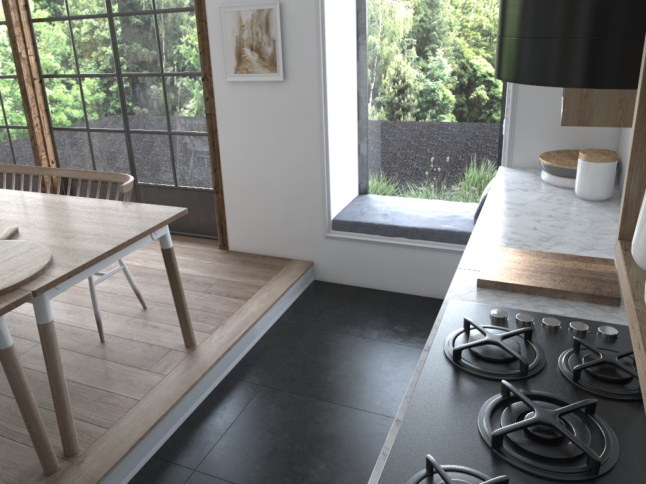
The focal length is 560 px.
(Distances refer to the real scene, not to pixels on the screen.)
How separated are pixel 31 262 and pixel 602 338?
1.93 m

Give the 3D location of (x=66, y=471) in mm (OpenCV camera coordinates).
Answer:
(-984, 882, 2146)

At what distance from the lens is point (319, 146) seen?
3.55 meters

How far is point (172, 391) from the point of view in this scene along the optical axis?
2.58 meters

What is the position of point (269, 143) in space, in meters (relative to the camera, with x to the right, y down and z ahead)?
(-0.36, -0.66, 3.68)

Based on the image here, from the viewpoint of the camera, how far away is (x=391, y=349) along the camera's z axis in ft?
10.2

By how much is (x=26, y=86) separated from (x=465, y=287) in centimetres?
403

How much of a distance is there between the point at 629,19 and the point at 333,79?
112 inches

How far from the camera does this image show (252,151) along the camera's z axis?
3753mm

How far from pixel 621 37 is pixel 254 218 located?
3.30m

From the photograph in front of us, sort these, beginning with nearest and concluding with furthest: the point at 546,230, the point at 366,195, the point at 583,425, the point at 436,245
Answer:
the point at 583,425 < the point at 546,230 < the point at 436,245 < the point at 366,195

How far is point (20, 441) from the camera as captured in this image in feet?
7.54

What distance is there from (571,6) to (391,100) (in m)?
3.15

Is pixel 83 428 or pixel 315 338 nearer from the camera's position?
pixel 83 428

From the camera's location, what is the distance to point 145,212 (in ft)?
8.73

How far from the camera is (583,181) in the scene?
8.36 ft

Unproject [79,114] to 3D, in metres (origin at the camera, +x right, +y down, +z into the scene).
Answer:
(-1.99, -1.04, 4.40)

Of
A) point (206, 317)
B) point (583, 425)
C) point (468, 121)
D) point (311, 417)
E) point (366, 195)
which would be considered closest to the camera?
point (583, 425)

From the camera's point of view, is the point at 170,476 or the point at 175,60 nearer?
the point at 170,476

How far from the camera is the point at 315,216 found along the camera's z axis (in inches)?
148

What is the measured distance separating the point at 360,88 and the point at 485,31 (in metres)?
0.89

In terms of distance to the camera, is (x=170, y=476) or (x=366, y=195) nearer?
(x=170, y=476)

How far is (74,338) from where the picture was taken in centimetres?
304
